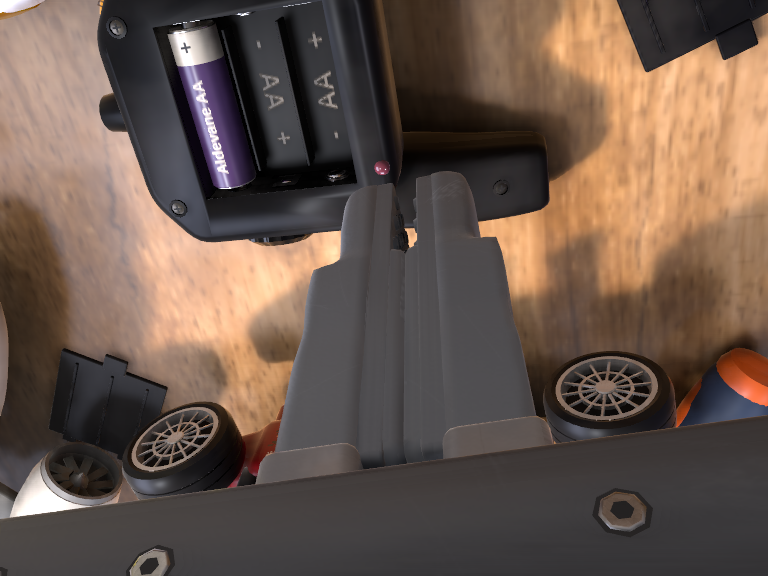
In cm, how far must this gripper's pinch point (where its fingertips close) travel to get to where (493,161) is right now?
8.6

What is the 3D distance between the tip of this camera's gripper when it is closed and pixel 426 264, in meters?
0.038

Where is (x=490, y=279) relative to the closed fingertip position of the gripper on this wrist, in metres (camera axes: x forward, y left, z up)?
(-0.045, -0.009, -0.010)

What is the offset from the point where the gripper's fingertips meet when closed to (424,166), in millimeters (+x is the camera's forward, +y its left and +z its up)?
(70, -6, 27)

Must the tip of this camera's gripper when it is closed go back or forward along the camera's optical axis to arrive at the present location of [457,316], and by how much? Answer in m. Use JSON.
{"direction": "back", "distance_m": 0.052}

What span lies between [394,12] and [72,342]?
0.211 metres

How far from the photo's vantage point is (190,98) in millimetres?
208

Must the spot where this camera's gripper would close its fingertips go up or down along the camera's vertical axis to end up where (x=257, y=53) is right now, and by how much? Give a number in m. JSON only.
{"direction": "up", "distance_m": 0.060}

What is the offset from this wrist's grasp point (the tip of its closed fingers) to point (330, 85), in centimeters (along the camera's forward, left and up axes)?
(6.0, 2.4, 5.0)

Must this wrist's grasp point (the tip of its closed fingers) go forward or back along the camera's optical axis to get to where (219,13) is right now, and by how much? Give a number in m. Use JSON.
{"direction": "forward", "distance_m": 0.038}

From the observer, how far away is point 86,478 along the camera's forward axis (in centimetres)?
32.0

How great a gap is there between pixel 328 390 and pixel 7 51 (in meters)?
0.231

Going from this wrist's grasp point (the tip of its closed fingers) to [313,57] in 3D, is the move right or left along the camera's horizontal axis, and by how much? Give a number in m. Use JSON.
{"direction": "left", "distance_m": 0.029}

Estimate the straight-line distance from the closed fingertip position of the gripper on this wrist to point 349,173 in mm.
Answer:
73

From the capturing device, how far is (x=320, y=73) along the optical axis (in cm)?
21.2

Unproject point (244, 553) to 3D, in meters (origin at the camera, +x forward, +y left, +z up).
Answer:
(0.064, 0.013, -0.025)

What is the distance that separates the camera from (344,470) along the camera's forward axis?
8.1 cm

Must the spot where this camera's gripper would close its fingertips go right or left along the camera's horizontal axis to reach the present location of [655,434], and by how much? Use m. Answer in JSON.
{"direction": "right", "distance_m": 0.018}

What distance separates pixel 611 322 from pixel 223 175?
0.542ft

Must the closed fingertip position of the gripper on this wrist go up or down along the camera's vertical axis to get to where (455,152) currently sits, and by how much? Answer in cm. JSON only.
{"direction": "up", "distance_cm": 3.3}
